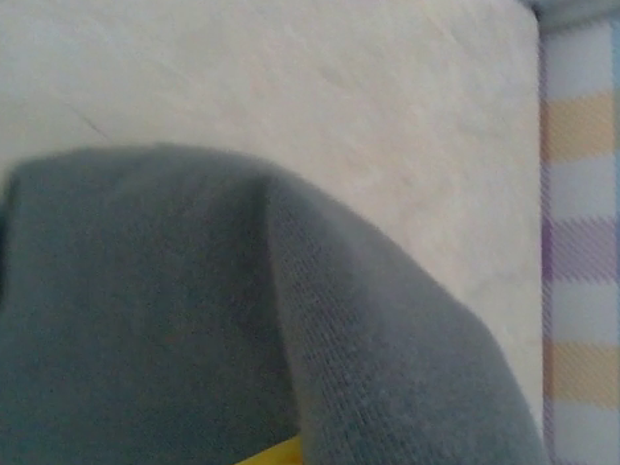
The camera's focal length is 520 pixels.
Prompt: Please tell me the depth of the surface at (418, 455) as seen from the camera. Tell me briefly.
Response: Roughly 6.1 cm from the viewpoint.

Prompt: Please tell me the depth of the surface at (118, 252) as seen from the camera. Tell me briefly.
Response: Roughly 16.6 cm from the viewpoint.

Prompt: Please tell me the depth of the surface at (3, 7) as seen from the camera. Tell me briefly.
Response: Roughly 24.4 cm from the viewpoint.

